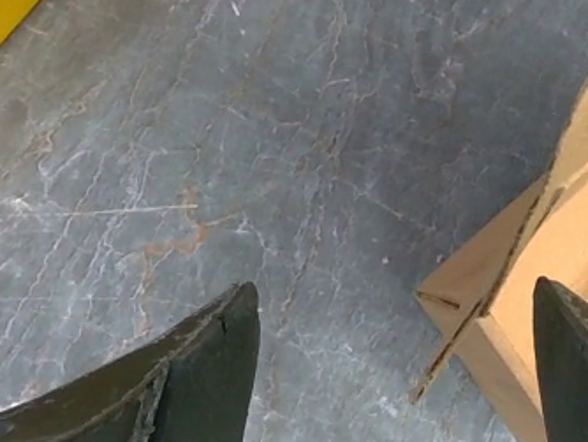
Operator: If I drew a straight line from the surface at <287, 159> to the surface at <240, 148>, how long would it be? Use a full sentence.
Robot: distance from the surface at <287, 159> to the surface at <240, 148> is roughly 2.3 cm
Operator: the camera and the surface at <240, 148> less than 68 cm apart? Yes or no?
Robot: yes
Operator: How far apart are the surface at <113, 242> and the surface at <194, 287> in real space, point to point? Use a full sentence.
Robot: The segment joining the surface at <113, 242> and the surface at <194, 287> has a length of 4.3 cm.
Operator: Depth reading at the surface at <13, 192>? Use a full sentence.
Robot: The range from the camera to the surface at <13, 192> is 33.9 cm.
